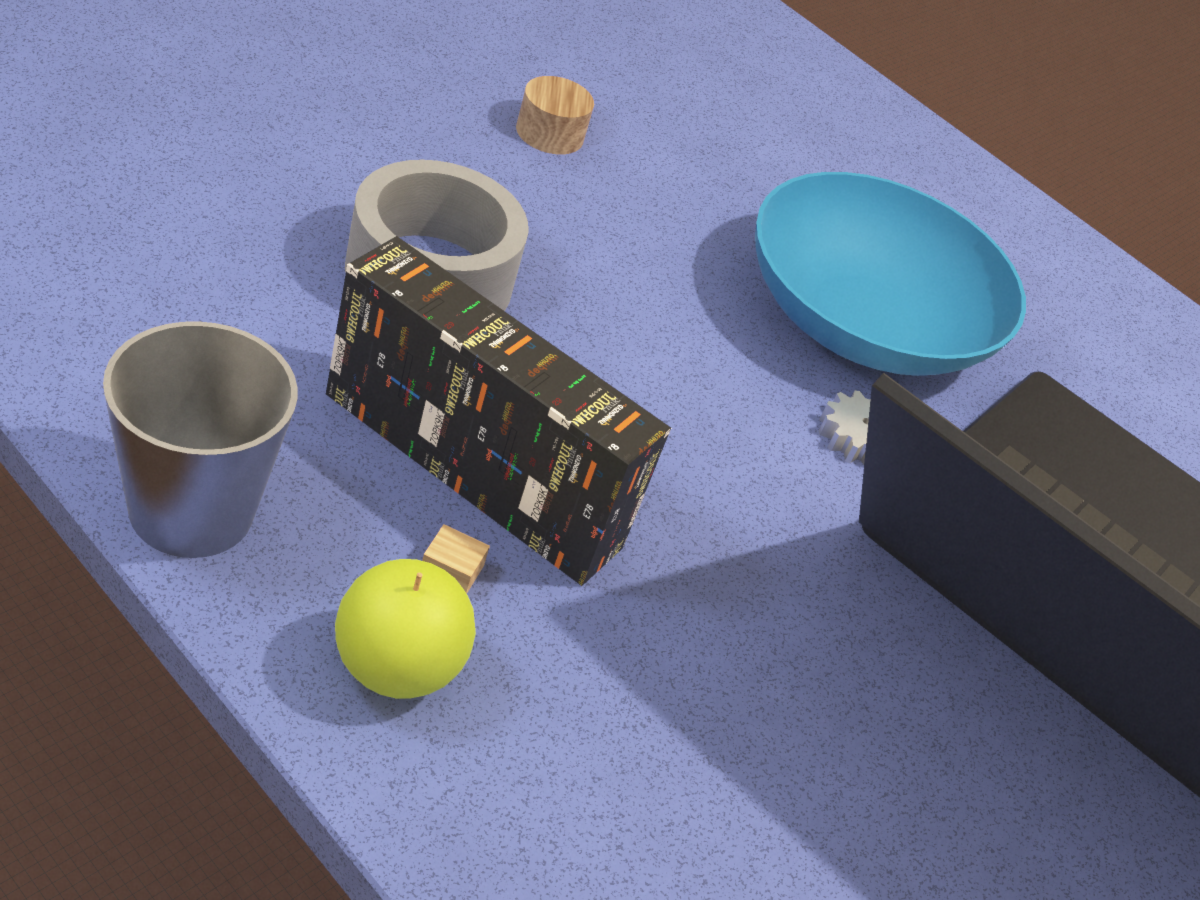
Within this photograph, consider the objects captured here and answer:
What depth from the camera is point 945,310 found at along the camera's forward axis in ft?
3.244

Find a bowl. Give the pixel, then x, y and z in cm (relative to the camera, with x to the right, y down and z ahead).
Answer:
[887, 274], at (19.3, -11.8, 100.8)

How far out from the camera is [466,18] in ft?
3.639

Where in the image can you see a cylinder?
(554, 115)

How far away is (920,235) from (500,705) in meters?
0.487

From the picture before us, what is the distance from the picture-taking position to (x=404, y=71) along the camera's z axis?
3.415ft

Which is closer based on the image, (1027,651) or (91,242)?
(1027,651)

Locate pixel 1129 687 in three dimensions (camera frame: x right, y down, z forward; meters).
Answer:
(0.253, 0.113, 0.716)

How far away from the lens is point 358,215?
843mm

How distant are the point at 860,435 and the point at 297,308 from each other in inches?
13.08

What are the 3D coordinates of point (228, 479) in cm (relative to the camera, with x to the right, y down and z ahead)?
(-16.5, 1.3, 66.6)

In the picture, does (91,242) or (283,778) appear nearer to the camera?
(283,778)

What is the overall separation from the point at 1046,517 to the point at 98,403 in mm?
467

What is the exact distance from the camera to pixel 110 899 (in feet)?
4.121

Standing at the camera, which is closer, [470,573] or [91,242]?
[470,573]

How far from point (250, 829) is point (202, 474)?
761mm

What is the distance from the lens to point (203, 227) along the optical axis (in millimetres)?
877

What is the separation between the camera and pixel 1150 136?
2.658 metres

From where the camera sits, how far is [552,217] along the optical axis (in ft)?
3.174
